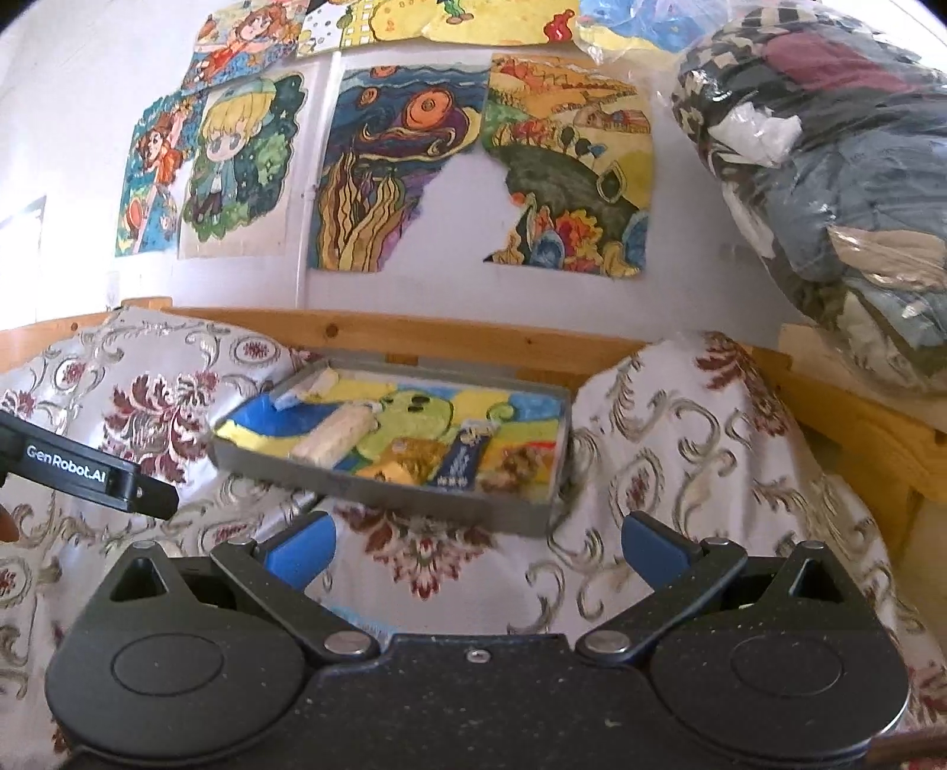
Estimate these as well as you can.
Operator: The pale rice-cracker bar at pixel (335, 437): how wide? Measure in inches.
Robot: Around 1.6 in across.
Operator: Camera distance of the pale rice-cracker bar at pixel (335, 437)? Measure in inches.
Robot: Roughly 16.6 in from the viewpoint.
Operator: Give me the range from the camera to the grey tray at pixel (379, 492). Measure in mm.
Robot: Approximately 360 mm.
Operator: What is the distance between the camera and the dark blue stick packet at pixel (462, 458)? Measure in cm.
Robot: I'd say 42.9 cm.
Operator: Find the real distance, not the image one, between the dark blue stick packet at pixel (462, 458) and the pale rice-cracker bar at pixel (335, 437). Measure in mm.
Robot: Approximately 128 mm.
